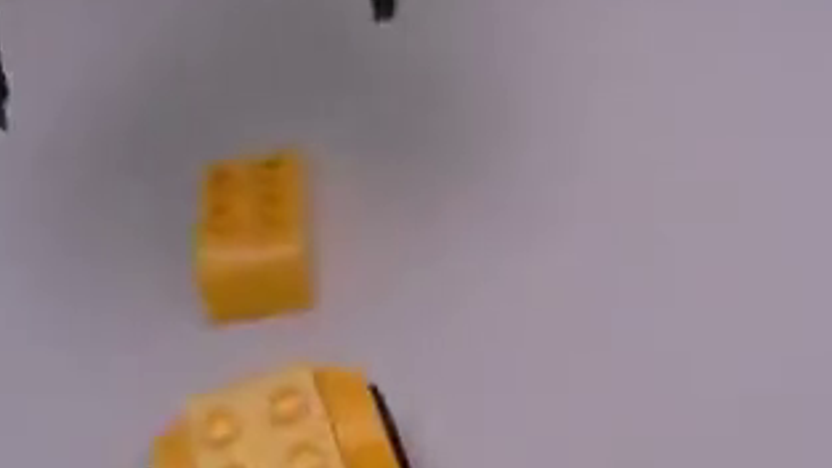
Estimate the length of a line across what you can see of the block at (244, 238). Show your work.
Actual size ≈ 3.2 cm
Edges: (198, 242), (310, 233)
Size in pixels = √((310 - 198)² + (242 - 233)²) = 112 px
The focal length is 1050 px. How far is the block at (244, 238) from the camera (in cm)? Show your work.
Depth = focal length × actual size / size in pixels = 1050 × 3.2 / 112 = 30.0 cm
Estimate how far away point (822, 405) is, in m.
0.266
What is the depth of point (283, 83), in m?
0.382
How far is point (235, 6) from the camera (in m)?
0.418
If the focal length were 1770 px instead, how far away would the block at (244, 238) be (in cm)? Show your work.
Depth = focal length × actual size / size in pixels = 1770 × 3.2 / 112 = 50.6 cm
